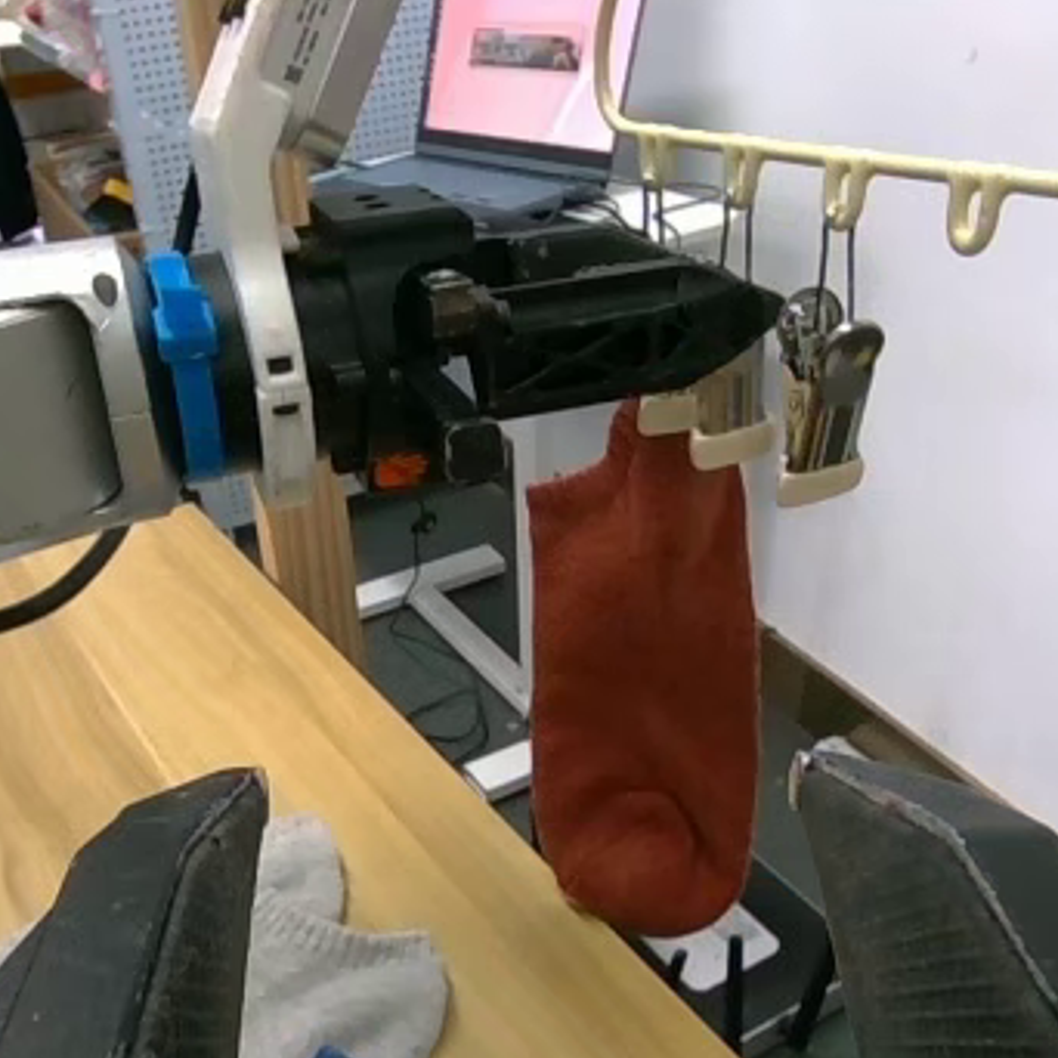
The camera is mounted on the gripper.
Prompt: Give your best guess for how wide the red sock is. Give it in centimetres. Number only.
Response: 6.7

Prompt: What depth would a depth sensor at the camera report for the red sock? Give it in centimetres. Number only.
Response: 36.2

